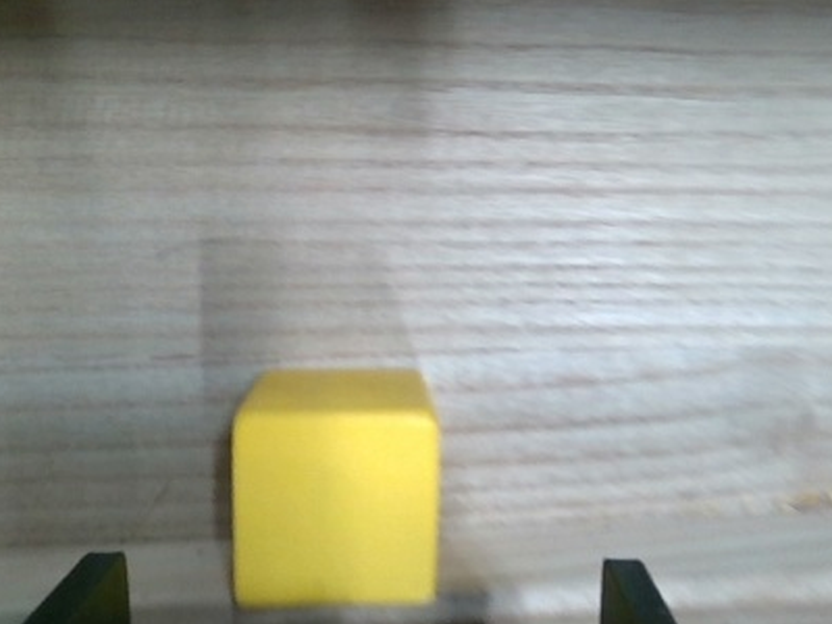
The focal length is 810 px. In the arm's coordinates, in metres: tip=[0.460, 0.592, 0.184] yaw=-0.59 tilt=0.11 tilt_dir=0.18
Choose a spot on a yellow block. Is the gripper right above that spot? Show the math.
Yellow block: pixel (333, 469)
Where the gripper would land: (369, 525)
Error right in the image ≈ -0.009 m
Error up in the image ≈ 0.015 m
Image right, in the arm's axes = (cos(yaw), sin(yaw)) = (cos(-0.59), sin(-0.59)) = (0.831, -0.556)
Image up, in the arm's axes = (-sin(yaw), cos(yaw)) = (0.556, 0.831)
Move = error right * image right + error up * image up = -0.009 * (0.831, -0.556) + 0.015 * (0.556, 0.831) = (0.001, 0.017) m
New position = tip + move = (0.460, 0.592) + (0.001, 0.017) = (0.461, 0.609) m
Length of the move = sqrt(0.001^2 + 0.017^2) = 0.017 m
Lined up (within 0.02 m)? 0.017 < 0.02, so yes
